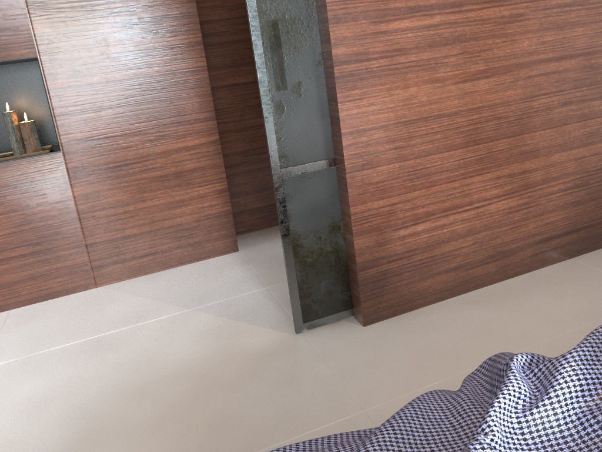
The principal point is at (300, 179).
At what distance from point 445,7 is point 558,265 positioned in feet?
4.42

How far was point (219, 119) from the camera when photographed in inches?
132

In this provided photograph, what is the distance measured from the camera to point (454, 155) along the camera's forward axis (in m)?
2.18

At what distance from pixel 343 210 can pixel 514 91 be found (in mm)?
909

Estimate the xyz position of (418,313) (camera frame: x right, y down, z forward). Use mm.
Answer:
(502, 575, 2223)

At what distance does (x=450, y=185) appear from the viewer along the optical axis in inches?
86.8

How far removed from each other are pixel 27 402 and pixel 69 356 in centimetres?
30

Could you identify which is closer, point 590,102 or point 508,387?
point 508,387

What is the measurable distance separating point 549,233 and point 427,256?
0.68 meters

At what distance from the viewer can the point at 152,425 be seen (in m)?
1.75

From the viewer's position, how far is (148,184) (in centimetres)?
297

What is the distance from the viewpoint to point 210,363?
207 cm

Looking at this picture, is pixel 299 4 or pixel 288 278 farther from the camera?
pixel 288 278

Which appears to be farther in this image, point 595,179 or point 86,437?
point 595,179

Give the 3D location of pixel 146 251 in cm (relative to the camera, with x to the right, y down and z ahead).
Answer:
(-90, 42, 303)

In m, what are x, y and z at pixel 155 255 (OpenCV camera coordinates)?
(-0.86, 0.44, 3.05)

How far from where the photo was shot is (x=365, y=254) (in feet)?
6.94

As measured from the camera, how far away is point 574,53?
2.31 metres

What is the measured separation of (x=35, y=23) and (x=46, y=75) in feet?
0.85

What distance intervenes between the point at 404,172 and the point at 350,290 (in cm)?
56

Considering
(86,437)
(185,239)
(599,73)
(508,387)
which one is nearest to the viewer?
(508,387)

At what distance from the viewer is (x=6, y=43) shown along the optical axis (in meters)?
2.60

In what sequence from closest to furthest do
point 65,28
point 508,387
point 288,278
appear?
point 508,387
point 288,278
point 65,28
